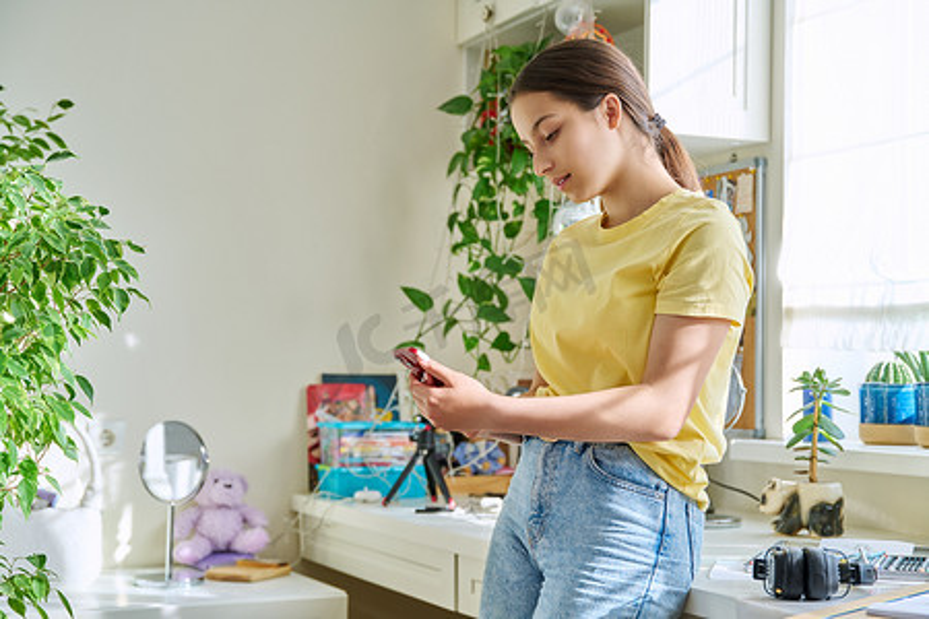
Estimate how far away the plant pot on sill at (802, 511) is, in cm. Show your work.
Endpoints: (759, 506), (844, 510)
Real size ≈ 14.2 cm
Size in the image = √((844 − 759)² + (510 − 506)²) = 85 px
Focal length ≈ 1130 px
Distance from the camera = focal length × real size / size in the image = 1130 × 14.2 / 85 = 188.8 cm
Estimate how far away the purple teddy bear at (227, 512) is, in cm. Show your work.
Endpoints: (174, 523), (267, 523)
Real size ≈ 20.7 cm
Size in the image = 267 − 174 = 93 px
Distance from the camera = focal length × real size / size in the image = 1130 × 20.7 / 93 = 251.5 cm
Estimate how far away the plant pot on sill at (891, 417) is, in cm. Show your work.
Endpoints: (886, 383), (886, 445)
Real size ≈ 10.9 cm
Size in the image = 445 − 383 = 62 px
Distance from the camera = focal length × real size / size in the image = 1130 × 10.9 / 62 = 198.7 cm
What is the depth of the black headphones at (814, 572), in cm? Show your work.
Endpoints: (751, 573), (878, 573)
Real size ≈ 15.2 cm
Size in the image = 878 − 751 = 127 px
Distance from the camera = focal length × real size / size in the image = 1130 × 15.2 / 127 = 135.2 cm
